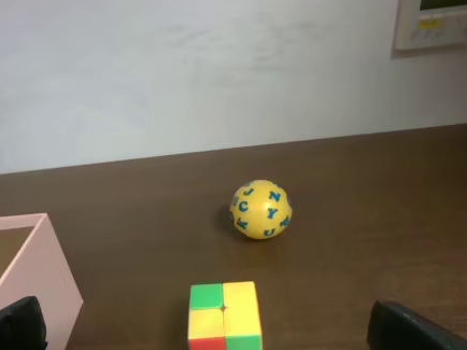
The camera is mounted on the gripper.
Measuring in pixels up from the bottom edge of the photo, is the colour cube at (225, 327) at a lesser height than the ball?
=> yes
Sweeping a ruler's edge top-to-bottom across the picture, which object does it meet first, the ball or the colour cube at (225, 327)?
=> the ball
